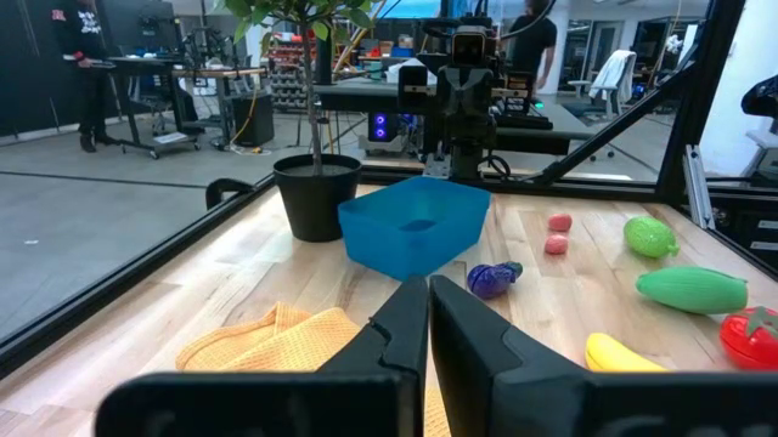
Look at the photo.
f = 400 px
**Question:** What are the components, in centimeters, of the vector that starts at the fingertips and ends at the yellow banana? Use camera axes x right, y down, z forward.
**Answer:** (16.5, 8.9, 20.6)

